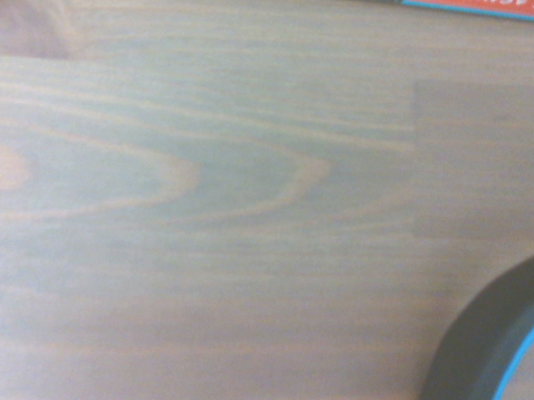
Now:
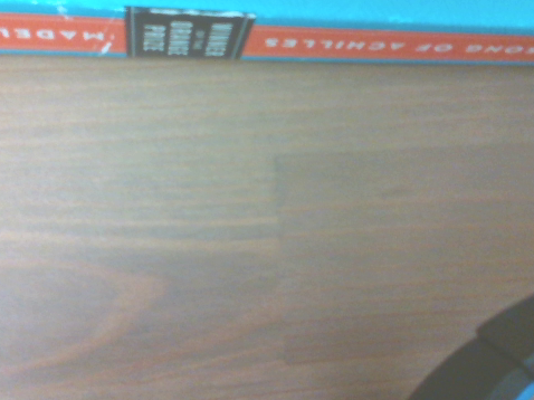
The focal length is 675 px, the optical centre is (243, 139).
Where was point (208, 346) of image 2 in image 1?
[359, 214]
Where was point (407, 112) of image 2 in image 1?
[514, 58]
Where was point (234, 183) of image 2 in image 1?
[384, 98]
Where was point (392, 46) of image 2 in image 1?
[517, 1]
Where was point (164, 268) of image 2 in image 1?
[331, 154]
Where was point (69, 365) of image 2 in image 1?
[261, 215]
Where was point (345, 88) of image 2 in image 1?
[470, 36]
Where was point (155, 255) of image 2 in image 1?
[325, 143]
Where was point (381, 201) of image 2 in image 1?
[491, 123]
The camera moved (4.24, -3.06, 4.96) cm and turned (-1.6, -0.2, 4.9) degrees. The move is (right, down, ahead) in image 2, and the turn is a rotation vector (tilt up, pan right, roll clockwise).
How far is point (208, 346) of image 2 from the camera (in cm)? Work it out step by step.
Same point in image 1: (359, 214)
Lens distortion: small
Without the rotation = (359, 214) rotated by (1.6, 0.2, -4.9) degrees = (366, 185)
Parallax in y = 185 − 346 = -161 px
Pixels from centre = 185 − 139 = 46 px
Depth = (focal length × move down − pixels from centre × move ahead) / parallax = (675 × (-3.06) − 46 × 4.96) / (-161) = (-2065.5 − 228.16) / (-161) = -2293.66 / (-161) = 14.2 cm
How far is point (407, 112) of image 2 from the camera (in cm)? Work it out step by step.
Same point in image 1: (514, 58)
Lens distortion: small
Without the rotation = (514, 58) rotated by (1.6, 0.2, -4.9) degrees = (509, 16)
Parallax in x = 509 − 407 = 102 px
Pixels from centre = 509 − 243 = 266 px
Depth = (focal length × move right − pixels from centre × move ahead) / parallax = (675 × 4.24 − 266 × 4.96) / 102 = (2862 − 1319.36) / 102 = 1542.64 / 102 = 15.1 cm
